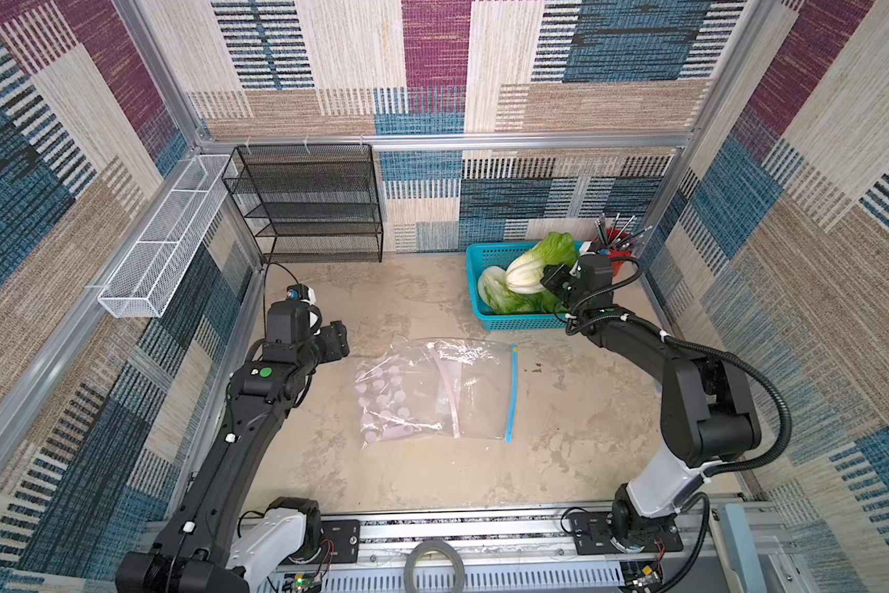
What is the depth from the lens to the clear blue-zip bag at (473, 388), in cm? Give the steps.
Edge pixels: (471, 438), (475, 339)
Real span ≈ 24.5 cm
Span in the image = sqrt((475 - 471)^2 + (438 - 339)^2) = 99 px
Focal length ≈ 390 px
Distance from the camera = focal length * real span / span in the image = 390 * 24.5 / 99 = 96.5 cm
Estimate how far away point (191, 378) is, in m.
0.925
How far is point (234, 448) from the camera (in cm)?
46.0
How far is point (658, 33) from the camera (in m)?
0.796
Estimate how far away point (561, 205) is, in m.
1.150
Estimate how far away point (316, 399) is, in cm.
93.8
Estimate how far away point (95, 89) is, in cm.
67.3
